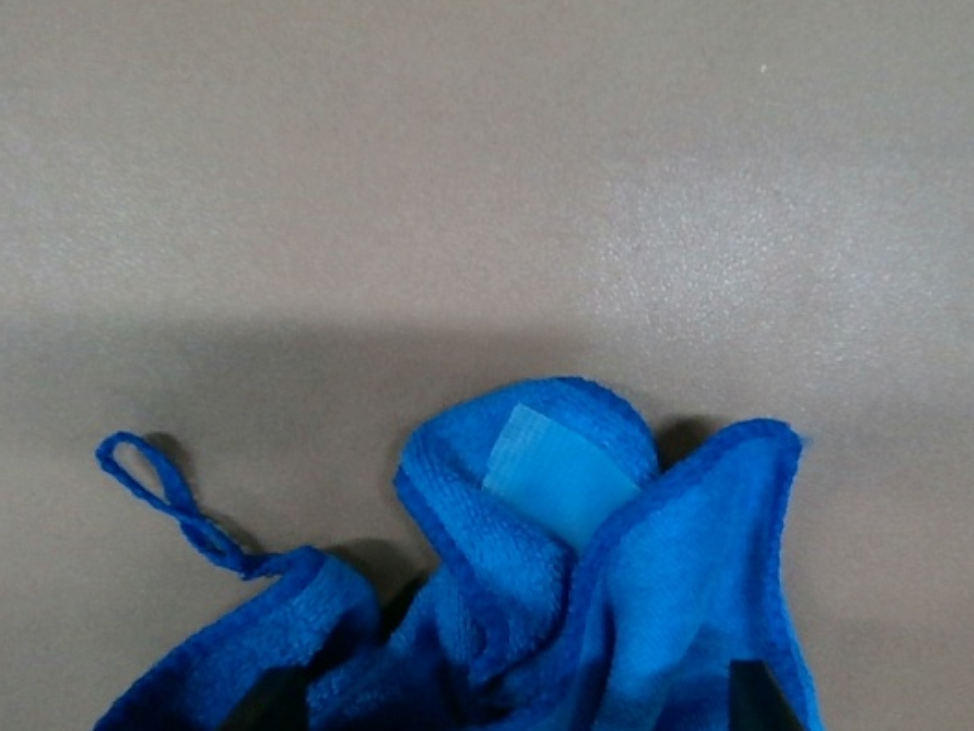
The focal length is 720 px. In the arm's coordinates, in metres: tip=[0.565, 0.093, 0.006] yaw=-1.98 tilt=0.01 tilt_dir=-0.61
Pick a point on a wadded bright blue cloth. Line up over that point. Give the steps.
Wadded bright blue cloth: pixel (537, 709)
Spot straight below the gripper: (518, 676)
Error right in the picture ≈ 0.005 m
Error up in the picture ≈ 0.003 m
Picture right, in the arm's axes = (cos(yaw), sin(yaw)) = (cos(-1.98), sin(-1.98)) = (-0.398, -0.917)
Picture up, in the arm's axes = (-sin(yaw), cos(yaw)) = (0.917, -0.398)
Move = error right × picture right + error up × picture up = 0.005 × (-0.398, -0.917) + 0.003 × (0.917, -0.398) = (0.001, -0.006) m
Target = tip + move = (0.565, 0.093) + (0.001, -0.006) = (0.566, 0.087) m
Distance to move = √(0.001² + (-0.006)²) = 0.006 m
Lined up already (within 0.02 m)? 0.006 < 0.02, so yes
